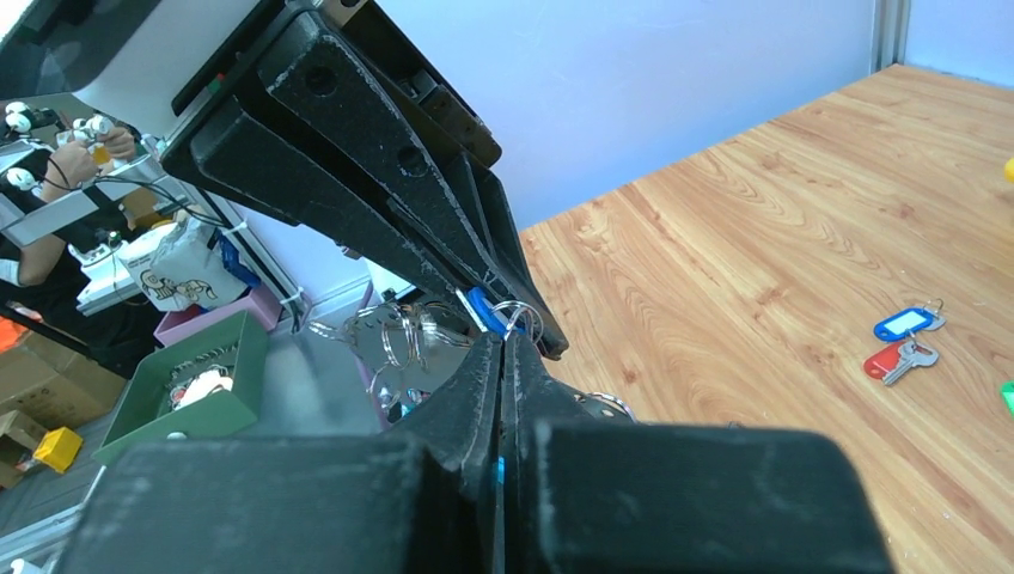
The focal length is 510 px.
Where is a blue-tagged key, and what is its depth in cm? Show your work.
Pixel: (917, 319)
Endpoints: (874, 333), (939, 313)
Size in pixels = √((939 − 874)² + (333 − 313)²) = 68 px
Physical size ≈ 5.6 cm
Distance = focal length × physical size ÷ size in pixels = 510 × 5.6 ÷ 68 = 42.0 cm
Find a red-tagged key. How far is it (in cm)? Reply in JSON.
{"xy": [881, 364], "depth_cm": 42.6}
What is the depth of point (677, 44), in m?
0.736
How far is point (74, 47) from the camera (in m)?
0.114
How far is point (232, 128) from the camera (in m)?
0.127
